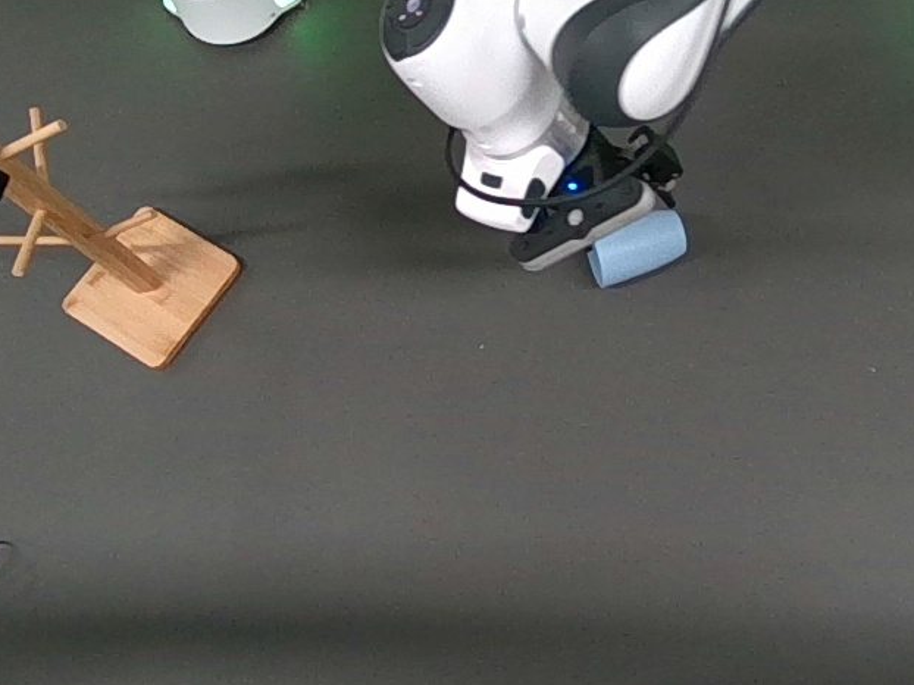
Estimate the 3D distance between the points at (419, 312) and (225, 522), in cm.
31.1
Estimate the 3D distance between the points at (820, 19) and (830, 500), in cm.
61.9
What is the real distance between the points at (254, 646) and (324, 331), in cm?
35.0
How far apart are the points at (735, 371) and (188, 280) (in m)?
0.651
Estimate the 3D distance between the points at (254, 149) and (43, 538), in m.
0.512
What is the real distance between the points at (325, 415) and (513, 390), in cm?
21.4
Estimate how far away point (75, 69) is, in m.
1.266
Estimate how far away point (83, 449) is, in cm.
108.2
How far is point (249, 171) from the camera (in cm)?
120.0
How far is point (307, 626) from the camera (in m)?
1.002
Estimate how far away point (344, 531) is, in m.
1.037
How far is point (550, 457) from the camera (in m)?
1.058
